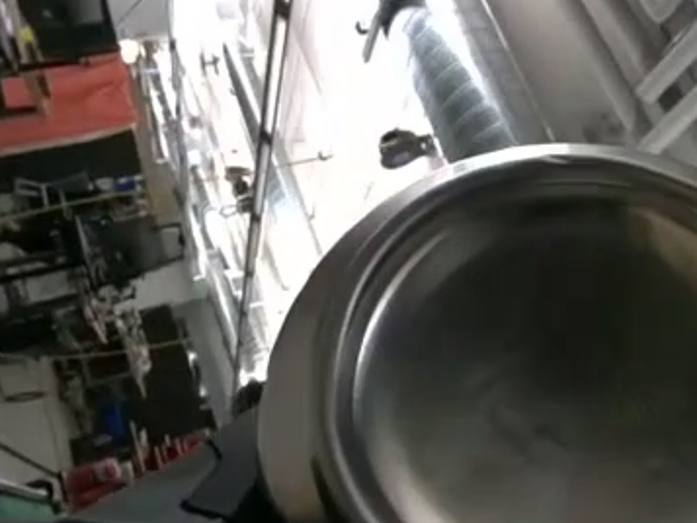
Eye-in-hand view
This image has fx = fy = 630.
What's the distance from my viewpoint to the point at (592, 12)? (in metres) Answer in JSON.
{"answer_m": 2.55}
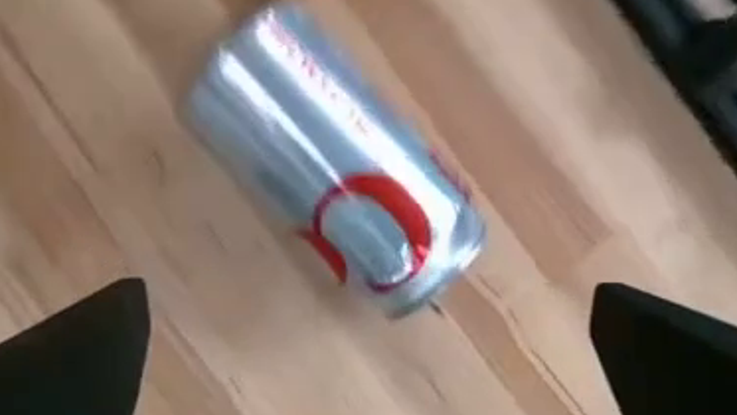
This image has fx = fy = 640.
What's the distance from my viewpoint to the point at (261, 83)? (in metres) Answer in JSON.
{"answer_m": 0.22}
